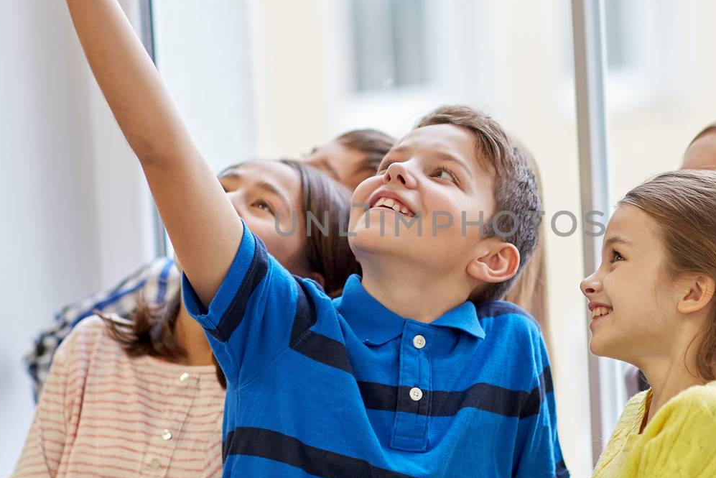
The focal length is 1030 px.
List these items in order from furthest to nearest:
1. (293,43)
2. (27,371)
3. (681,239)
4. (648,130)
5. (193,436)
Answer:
1. (293,43)
2. (648,130)
3. (27,371)
4. (193,436)
5. (681,239)

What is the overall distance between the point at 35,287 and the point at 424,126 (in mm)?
739

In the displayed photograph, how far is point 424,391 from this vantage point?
0.97 metres

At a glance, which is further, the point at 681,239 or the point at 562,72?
the point at 562,72

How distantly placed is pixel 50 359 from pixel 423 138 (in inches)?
25.7

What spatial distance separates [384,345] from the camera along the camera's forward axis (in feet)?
3.27

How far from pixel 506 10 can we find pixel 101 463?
5005mm

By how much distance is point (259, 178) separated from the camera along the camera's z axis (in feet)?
3.96

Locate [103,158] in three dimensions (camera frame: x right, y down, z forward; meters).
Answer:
(-0.40, -0.13, 1.67)

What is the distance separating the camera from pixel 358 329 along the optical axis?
101 centimetres

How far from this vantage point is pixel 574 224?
4.25ft

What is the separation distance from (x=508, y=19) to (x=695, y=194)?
5059 millimetres

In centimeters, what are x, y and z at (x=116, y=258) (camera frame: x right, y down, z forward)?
(-38, 3, 168)

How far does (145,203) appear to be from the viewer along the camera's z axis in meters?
1.65

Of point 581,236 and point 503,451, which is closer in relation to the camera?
point 503,451

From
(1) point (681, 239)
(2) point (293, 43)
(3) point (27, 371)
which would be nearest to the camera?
(1) point (681, 239)

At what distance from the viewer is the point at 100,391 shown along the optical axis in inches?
48.0

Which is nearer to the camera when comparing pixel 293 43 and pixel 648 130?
pixel 648 130

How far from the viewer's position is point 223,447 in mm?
1028

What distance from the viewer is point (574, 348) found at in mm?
2787

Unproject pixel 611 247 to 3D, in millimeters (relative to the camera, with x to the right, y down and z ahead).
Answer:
(229, 8, 923)

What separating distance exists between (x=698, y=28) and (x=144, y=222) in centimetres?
428

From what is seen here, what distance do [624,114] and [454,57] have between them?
1.90 m
